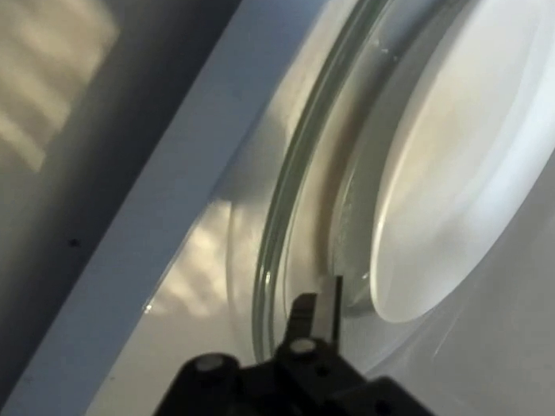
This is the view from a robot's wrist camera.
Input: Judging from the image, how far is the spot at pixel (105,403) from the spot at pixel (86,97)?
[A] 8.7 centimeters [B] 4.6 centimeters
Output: A
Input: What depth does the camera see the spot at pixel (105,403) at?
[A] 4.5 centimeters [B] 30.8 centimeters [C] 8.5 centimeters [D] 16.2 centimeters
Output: D
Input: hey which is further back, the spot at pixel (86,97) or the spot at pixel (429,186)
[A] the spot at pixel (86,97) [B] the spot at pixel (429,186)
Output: B
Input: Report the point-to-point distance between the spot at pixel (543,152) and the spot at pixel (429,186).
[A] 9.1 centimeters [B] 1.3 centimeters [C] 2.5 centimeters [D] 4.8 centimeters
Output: A
